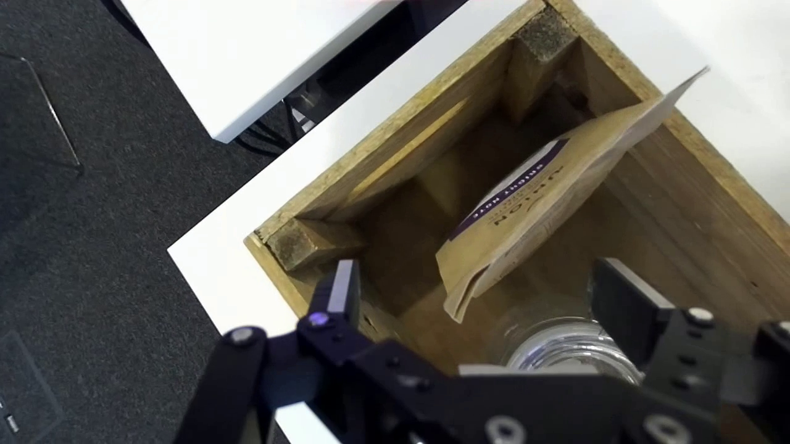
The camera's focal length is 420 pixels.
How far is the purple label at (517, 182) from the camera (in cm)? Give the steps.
Actual size ≈ 9.3 cm
Opposite edges: (449, 239), (568, 140)
Apparent size = sqrt((568 - 449)^2 + (239 - 140)^2) = 155 px
Depth = focal length * actual size / apparent size = 420 * 9.3 / 155 = 25.2 cm
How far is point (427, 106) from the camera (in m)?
0.230
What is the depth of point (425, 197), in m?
0.363
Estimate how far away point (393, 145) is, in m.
0.248
